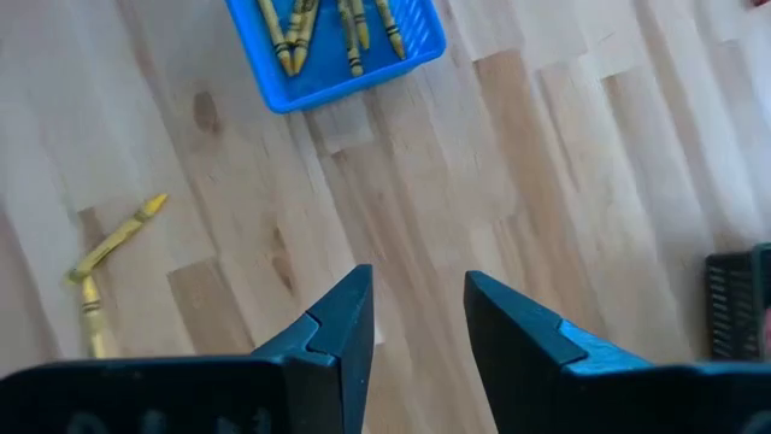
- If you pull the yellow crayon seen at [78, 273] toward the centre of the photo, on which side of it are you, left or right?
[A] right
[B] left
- A
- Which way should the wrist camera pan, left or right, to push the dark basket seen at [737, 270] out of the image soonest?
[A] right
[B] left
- B
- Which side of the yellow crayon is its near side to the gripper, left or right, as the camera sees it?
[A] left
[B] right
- B
